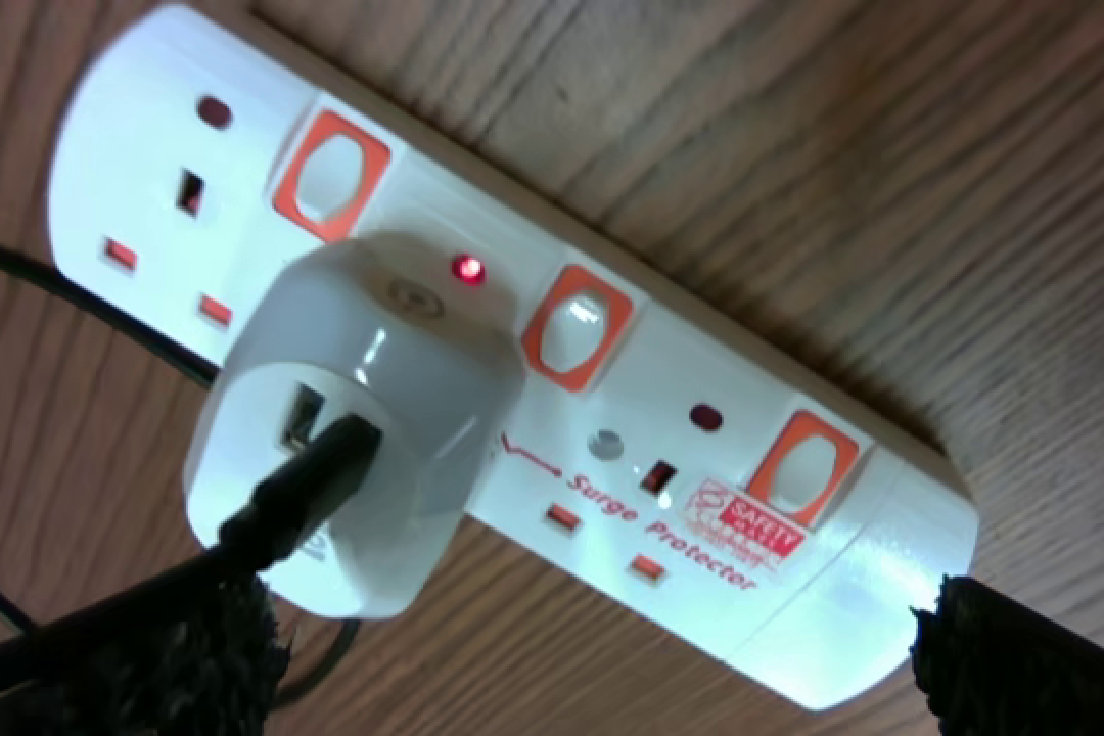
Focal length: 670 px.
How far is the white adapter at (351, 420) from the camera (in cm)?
11.1
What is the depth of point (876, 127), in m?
0.127
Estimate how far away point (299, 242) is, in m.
0.129
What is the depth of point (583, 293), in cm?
12.7
